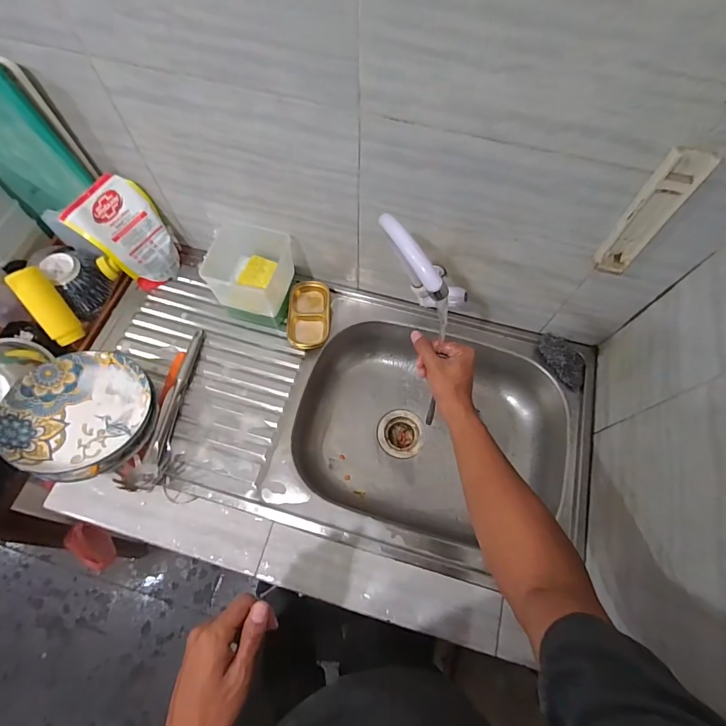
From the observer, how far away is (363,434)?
2.884 ft

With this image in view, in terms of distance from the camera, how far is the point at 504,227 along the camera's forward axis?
61.5cm

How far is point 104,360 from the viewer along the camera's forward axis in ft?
2.40

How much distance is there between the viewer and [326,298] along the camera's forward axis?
84.4 cm

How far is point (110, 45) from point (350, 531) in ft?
2.58

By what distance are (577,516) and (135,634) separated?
4.470 ft

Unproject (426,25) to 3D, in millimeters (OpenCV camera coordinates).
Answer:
(66, -349, 416)

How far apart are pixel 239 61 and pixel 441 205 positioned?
0.33 meters

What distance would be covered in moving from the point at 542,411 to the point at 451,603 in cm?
41.6

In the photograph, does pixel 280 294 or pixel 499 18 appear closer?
pixel 499 18

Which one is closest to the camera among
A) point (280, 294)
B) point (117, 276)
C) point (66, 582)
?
point (280, 294)

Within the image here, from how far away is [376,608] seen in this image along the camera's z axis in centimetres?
63.1

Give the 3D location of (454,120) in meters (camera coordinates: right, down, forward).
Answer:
(0.111, -0.294, 0.487)

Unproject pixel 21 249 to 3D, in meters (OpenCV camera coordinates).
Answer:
(-0.758, -0.252, 0.894)

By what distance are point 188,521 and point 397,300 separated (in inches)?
22.74

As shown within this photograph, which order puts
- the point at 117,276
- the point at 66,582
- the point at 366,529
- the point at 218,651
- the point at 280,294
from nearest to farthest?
the point at 218,651
the point at 366,529
the point at 280,294
the point at 117,276
the point at 66,582

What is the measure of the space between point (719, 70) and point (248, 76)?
52.7cm

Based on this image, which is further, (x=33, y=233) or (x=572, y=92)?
(x=33, y=233)

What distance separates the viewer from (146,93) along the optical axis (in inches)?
23.35

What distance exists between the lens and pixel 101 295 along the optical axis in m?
0.87

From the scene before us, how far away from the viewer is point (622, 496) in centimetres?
61.2

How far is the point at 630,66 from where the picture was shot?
0.40 m

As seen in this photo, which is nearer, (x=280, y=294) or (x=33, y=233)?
(x=280, y=294)
